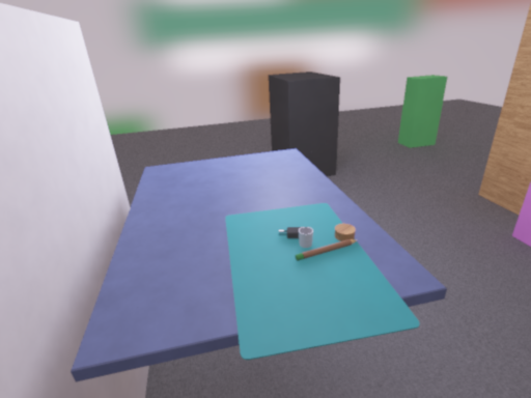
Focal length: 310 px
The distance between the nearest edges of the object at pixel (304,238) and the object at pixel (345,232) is 55 mm.
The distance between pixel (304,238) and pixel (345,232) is 94 mm.
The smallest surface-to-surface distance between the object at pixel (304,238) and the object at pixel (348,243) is 22 mm.
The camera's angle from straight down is 64 deg.
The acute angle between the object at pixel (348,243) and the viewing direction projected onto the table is 70 deg.
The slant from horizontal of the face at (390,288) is 6 deg.
